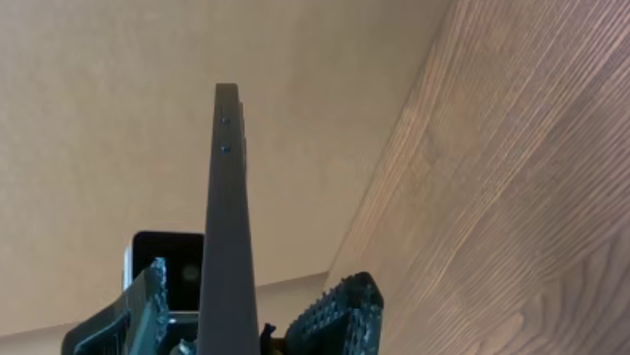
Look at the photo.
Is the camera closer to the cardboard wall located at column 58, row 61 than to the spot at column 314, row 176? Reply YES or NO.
YES
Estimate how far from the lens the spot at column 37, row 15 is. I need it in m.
0.376
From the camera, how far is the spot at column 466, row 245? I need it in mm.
574
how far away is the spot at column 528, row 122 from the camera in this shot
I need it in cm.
46.3
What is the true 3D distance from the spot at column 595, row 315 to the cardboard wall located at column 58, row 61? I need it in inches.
19.0
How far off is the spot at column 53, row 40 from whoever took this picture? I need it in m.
0.398
